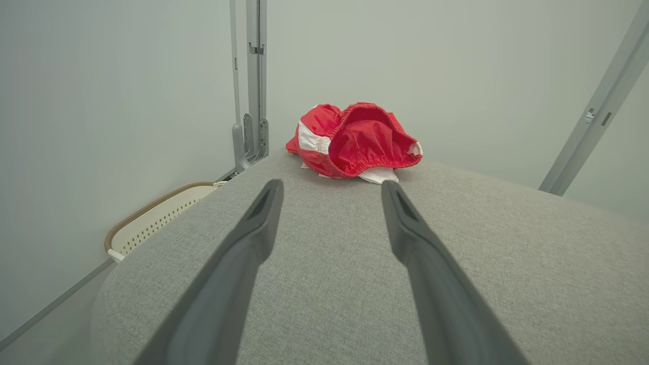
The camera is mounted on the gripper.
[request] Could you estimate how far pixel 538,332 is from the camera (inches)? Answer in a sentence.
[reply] The distance between the lens and pixel 538,332 is 8 inches.
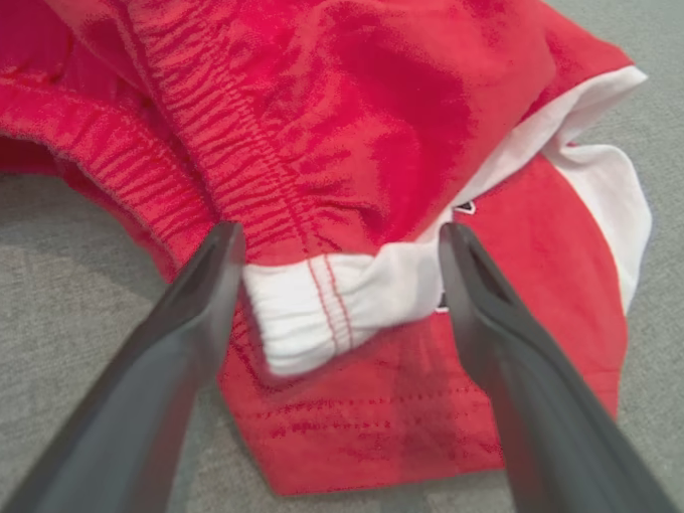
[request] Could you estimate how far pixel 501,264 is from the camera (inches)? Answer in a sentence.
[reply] The distance between the lens and pixel 501,264 is 6 inches.
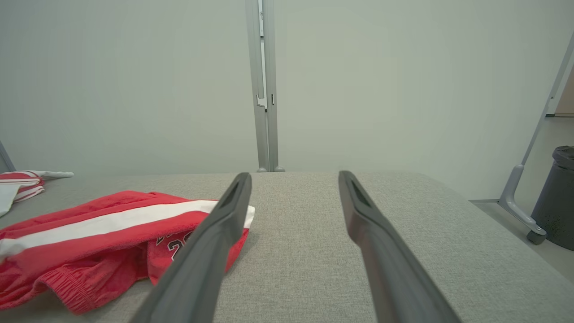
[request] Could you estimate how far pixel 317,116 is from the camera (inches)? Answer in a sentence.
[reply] The distance between the lens and pixel 317,116 is 30 inches.
